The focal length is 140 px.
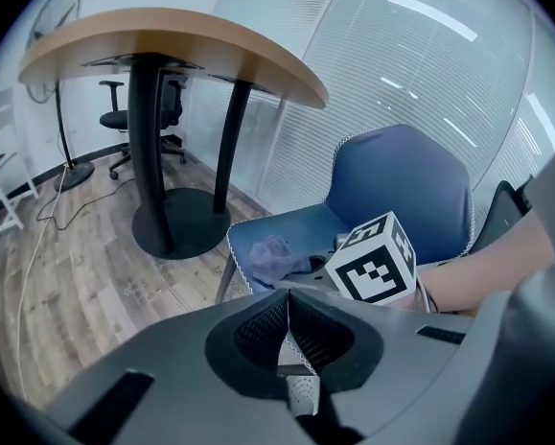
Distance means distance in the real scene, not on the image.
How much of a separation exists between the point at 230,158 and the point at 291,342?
739 millimetres

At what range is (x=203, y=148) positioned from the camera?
115.4 cm

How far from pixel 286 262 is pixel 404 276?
0.142 m

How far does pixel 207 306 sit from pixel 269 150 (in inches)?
34.94

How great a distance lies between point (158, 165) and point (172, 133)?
1.148 metres

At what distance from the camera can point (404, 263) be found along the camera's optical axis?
0.094 metres

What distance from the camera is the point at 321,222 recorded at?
43.4 cm

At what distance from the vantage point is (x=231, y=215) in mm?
898

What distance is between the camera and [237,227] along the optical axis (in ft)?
1.016

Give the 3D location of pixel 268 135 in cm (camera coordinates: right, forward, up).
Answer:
(-5.7, 81.0, 53.3)

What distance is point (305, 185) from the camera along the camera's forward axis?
0.824m

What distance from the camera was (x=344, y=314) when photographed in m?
0.065

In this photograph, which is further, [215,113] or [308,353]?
[215,113]

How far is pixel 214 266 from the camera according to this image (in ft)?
2.092

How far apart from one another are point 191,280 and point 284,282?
1.804 feet

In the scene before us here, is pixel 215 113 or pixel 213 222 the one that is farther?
pixel 215 113

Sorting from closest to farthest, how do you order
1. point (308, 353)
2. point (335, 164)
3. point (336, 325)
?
1. point (336, 325)
2. point (308, 353)
3. point (335, 164)

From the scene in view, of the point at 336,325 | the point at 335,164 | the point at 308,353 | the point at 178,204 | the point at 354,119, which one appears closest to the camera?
the point at 336,325

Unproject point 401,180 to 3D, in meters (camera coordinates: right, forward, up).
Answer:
(0.343, 0.318, 0.116)

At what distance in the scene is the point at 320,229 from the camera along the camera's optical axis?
0.406 metres

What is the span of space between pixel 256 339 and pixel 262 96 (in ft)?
3.477

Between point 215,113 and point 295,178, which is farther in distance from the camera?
point 215,113

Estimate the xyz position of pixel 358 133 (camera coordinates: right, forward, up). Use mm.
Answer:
(241, 355, 266)
